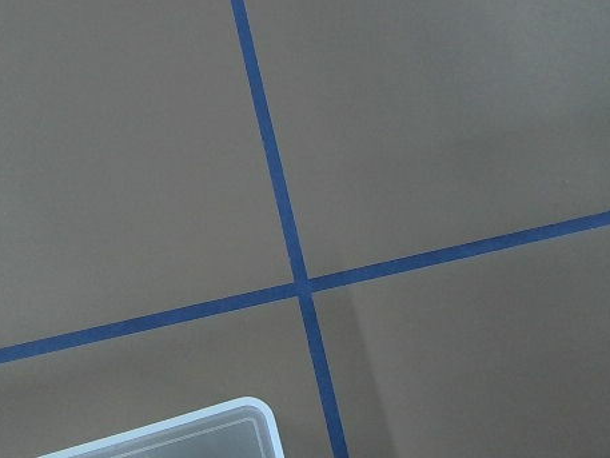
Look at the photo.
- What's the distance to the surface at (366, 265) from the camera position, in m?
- 0.445 meters.
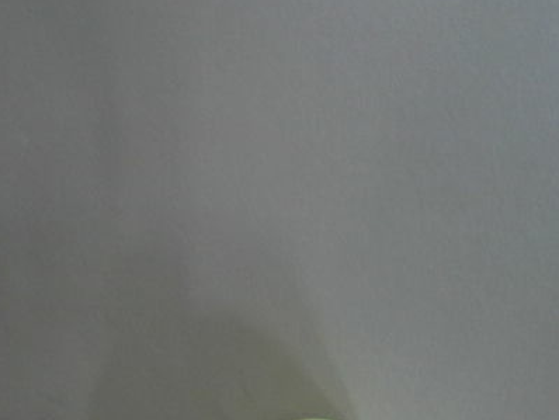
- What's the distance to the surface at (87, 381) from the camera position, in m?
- 0.223 meters.
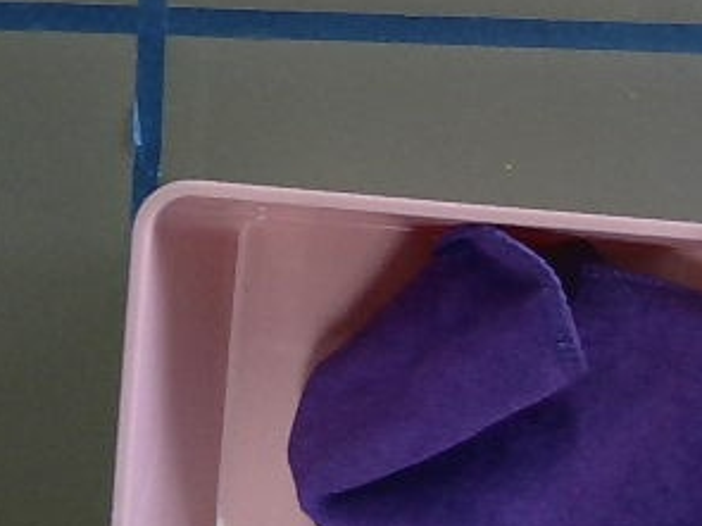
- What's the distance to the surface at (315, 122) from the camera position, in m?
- 0.388 meters.
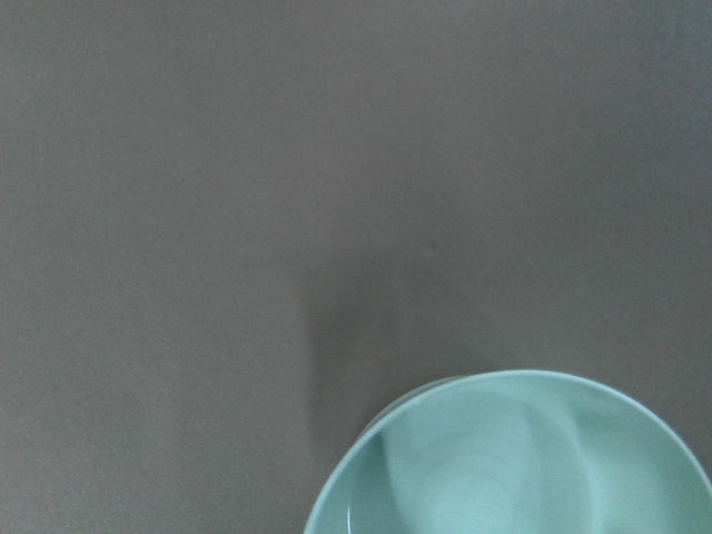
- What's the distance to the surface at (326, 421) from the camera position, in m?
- 0.175 meters.
